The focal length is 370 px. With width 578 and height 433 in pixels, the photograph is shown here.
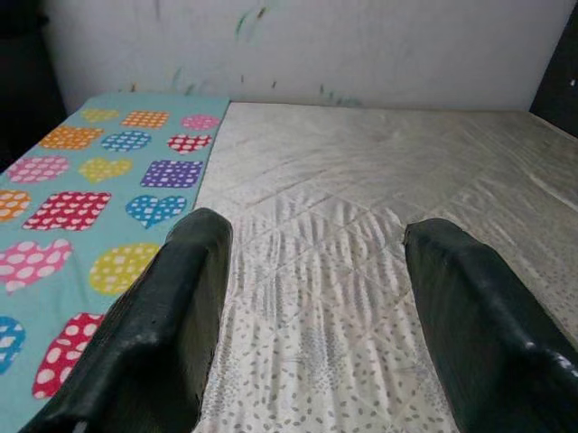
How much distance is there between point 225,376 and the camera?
1.629 feet

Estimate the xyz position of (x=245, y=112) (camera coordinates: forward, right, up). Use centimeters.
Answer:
(132.2, -15.7, 36.3)

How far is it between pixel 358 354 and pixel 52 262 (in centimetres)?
54.8

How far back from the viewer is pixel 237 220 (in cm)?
78.6

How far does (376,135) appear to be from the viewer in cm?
121.2

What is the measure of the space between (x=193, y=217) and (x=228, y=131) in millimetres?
1122

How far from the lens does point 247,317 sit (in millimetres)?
578

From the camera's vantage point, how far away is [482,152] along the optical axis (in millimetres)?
1157

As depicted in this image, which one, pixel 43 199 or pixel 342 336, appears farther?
pixel 43 199

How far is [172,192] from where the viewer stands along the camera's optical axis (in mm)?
862

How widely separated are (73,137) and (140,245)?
21.97 inches

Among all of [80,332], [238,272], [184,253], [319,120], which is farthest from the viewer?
[319,120]

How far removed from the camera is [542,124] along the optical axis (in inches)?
54.40

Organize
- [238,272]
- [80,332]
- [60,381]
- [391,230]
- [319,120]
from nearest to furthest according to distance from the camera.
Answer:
[60,381] → [80,332] → [238,272] → [391,230] → [319,120]

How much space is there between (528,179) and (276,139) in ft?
2.393

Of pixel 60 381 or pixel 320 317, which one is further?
pixel 320 317

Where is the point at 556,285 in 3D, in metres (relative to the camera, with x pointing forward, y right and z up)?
(0.676, 0.491, -0.132)

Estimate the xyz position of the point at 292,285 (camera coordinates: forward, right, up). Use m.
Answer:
(0.637, 0.006, -0.124)

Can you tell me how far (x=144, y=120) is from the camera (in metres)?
1.180

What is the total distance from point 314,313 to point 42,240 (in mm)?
535

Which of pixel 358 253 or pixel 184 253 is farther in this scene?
pixel 358 253

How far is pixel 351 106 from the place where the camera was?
1.459 metres

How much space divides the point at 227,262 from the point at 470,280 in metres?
0.057
